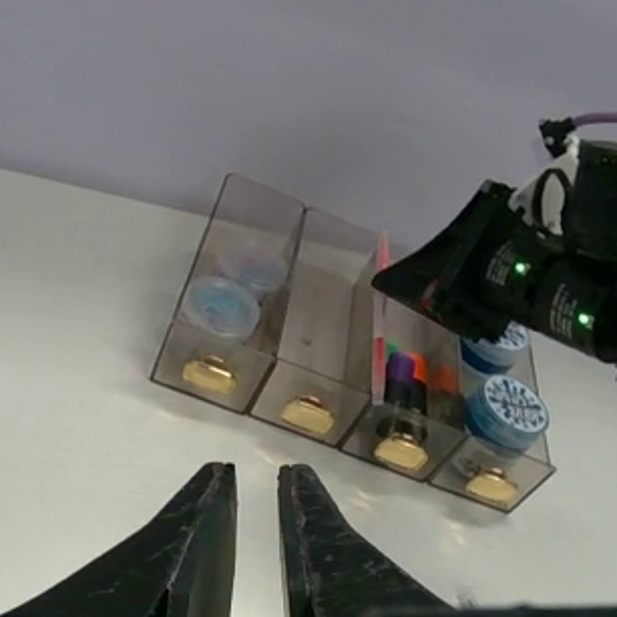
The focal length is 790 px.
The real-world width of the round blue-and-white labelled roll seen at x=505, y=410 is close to 2.5 inches.
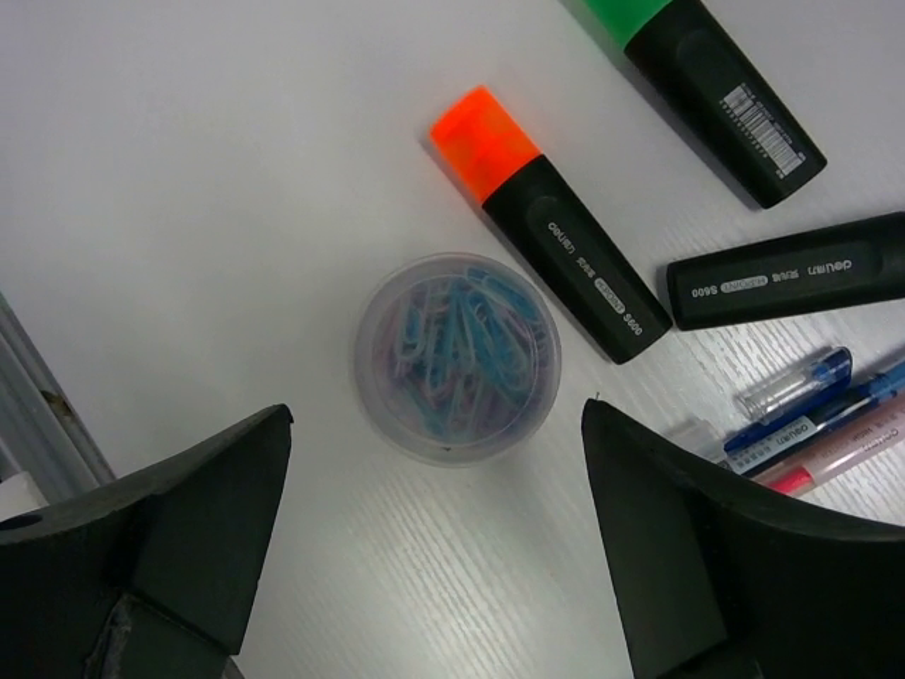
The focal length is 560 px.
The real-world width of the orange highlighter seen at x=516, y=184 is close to 1.0 inches.
